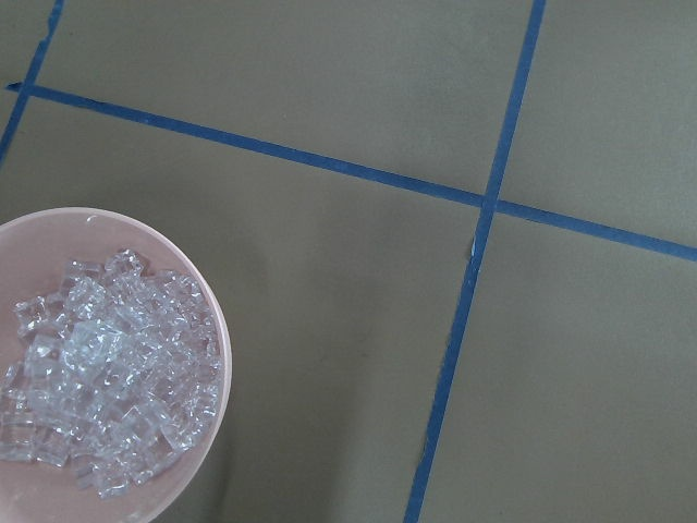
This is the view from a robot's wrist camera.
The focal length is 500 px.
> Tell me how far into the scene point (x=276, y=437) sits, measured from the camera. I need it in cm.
37.8 centimeters
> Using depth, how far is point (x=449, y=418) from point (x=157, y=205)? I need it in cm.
28.4 centimeters
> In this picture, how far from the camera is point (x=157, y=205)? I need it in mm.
410 millimeters
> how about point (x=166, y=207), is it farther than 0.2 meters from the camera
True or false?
True
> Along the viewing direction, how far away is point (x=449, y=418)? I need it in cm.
37.3 centimeters
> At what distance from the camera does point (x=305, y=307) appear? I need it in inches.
15.4 inches
